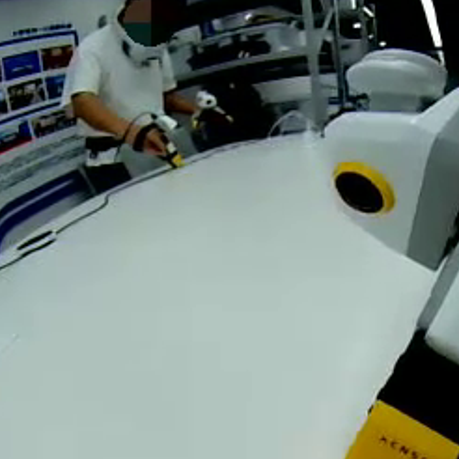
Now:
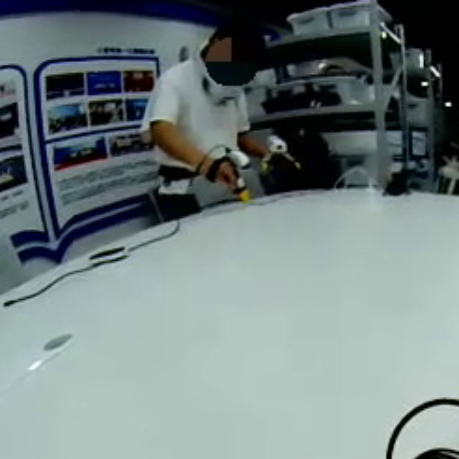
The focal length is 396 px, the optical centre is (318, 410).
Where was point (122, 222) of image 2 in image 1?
[55, 202]
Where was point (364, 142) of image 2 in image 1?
[298, 88]
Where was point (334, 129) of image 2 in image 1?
[266, 78]
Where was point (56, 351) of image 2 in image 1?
out of view
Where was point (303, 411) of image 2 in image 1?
[260, 412]
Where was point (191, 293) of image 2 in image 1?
[121, 274]
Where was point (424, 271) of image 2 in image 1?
hidden
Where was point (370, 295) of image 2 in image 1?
[321, 251]
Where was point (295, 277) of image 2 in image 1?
[235, 238]
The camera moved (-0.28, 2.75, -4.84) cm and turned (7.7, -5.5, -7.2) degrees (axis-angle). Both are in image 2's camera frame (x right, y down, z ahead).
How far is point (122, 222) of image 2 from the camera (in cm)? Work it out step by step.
In image 1: (55, 202)
Lens distortion: too large to triangulate
Depth ≈ 208.2 cm
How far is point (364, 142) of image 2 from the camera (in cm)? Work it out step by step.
In image 1: (298, 88)
Lens distortion: too large to triangulate
Depth ≈ 218.1 cm
